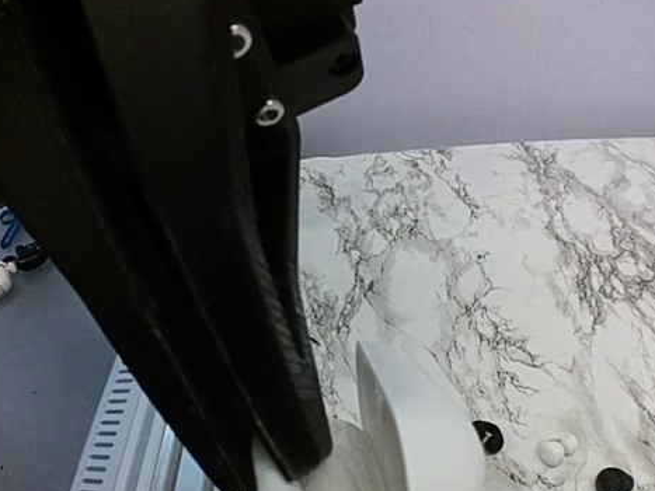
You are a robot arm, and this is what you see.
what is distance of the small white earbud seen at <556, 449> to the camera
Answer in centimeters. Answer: It's roughly 27.4 centimeters from the lens.
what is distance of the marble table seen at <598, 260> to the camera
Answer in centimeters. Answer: It's roughly 42.9 centimeters from the lens.
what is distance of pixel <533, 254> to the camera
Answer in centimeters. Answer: It's roughly 45.0 centimeters from the lens.
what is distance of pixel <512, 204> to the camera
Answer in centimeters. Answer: It's roughly 52.5 centimeters from the lens.
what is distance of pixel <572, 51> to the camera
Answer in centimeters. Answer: It's roughly 63.4 centimeters from the lens.
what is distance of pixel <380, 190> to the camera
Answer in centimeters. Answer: It's roughly 58.2 centimeters from the lens.
